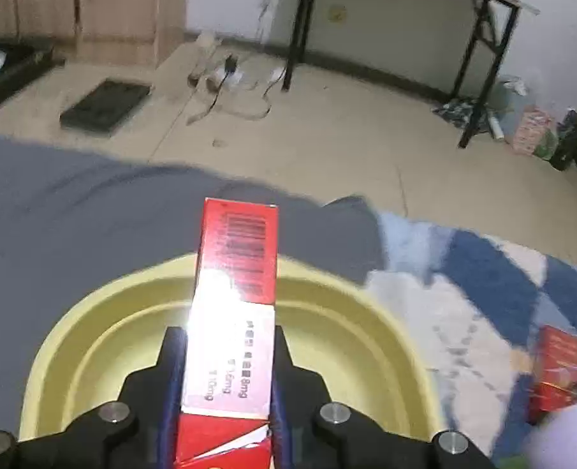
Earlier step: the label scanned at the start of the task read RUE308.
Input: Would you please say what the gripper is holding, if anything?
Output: A red-and-white box
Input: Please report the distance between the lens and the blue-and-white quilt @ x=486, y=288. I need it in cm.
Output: 36.9
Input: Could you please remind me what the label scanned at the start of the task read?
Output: RUE308
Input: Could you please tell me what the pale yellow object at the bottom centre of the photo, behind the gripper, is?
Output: A plastic basin
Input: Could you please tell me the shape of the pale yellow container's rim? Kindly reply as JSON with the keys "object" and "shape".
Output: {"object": "pale yellow container", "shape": "round"}
